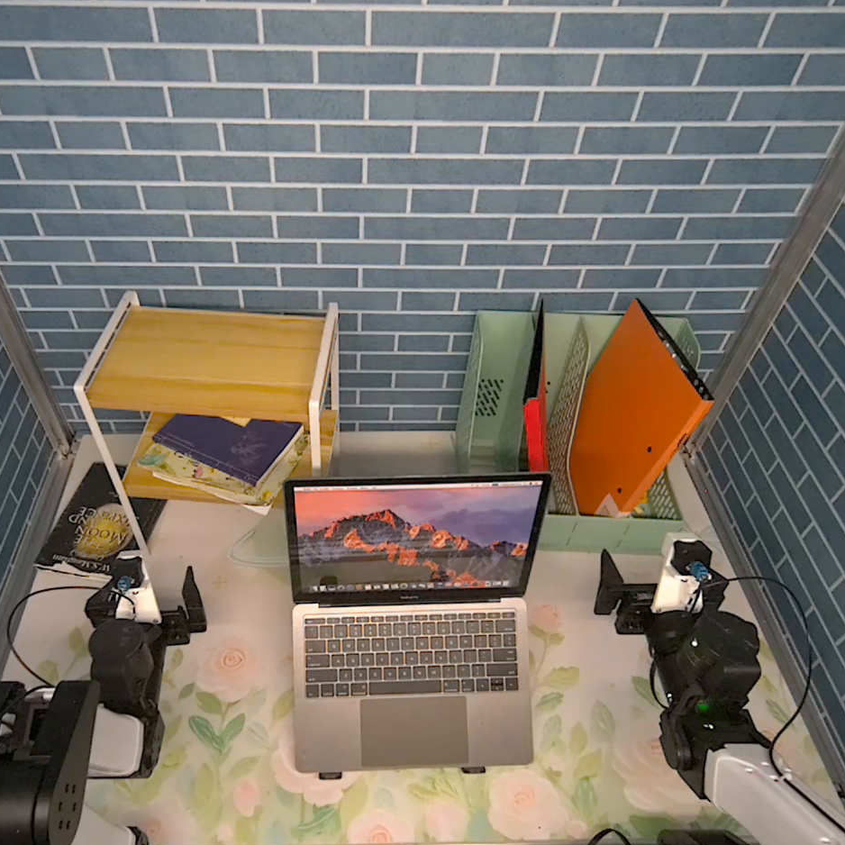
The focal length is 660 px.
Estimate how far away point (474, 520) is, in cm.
77.3
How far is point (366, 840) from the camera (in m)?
0.802
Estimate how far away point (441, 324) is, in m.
1.076
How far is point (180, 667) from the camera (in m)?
0.941
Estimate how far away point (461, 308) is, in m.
1.057
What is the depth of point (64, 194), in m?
0.920
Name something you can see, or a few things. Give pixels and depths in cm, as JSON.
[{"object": "orange file folder", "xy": [643, 393], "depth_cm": 85.1}, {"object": "patterned paper folder", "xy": [576, 361], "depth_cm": 106.0}]
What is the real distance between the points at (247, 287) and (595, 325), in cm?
54.8
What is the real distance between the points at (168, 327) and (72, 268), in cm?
23.3
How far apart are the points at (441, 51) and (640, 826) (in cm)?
96.5
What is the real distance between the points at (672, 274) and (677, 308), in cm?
6.9
